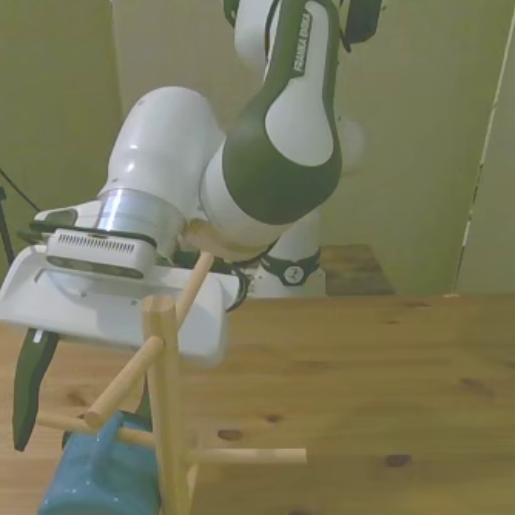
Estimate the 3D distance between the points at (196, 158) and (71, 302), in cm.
17.1
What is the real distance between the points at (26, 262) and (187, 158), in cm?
16.7
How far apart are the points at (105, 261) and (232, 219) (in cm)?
13.5
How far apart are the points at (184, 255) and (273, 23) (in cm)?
30.0
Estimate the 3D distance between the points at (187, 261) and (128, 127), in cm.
13.4
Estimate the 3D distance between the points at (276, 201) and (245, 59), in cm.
18.1
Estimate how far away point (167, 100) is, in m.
0.540
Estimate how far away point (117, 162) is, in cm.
53.3
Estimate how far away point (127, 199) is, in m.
0.504
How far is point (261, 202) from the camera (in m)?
0.559
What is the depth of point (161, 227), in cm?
50.6
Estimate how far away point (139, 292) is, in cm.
50.1
